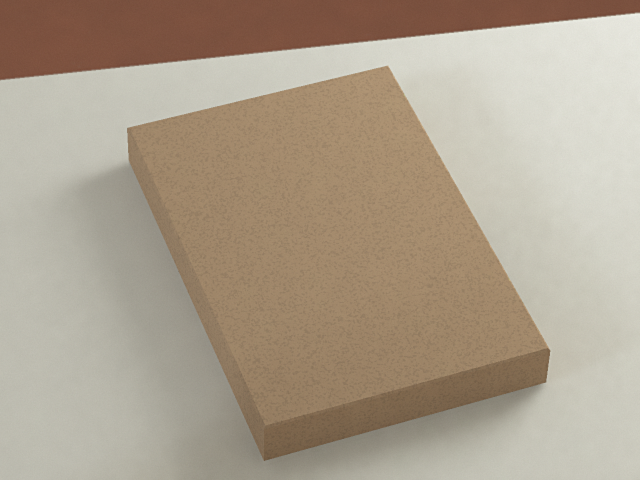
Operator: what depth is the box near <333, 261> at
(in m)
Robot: Approximately 0.967m.
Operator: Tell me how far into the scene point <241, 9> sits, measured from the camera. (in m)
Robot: 2.958m, roughly.
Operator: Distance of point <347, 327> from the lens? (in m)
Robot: Its depth is about 0.944m.
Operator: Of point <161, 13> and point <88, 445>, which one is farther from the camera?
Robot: Point <161, 13>, I'd say.
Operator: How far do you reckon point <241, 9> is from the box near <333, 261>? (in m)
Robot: About 2.013m, straight-line.
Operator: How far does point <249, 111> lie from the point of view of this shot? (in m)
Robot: About 1.023m.
